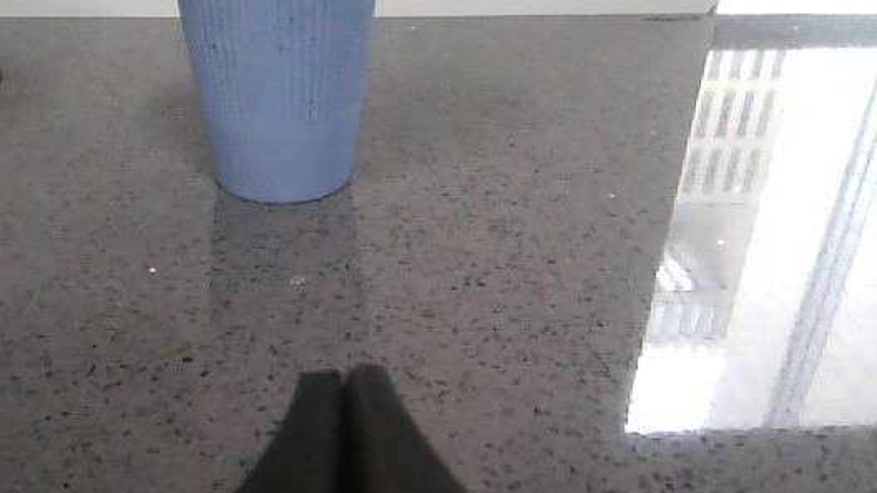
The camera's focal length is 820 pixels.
| the pale blue ribbed cup near (271, 43) lateral offset from the gripper axis (centimetres; count right as positive) | -2.8 |
| forward end effector travel left to the pale blue ribbed cup near (271, 43) (centimetres) | 18.4 |
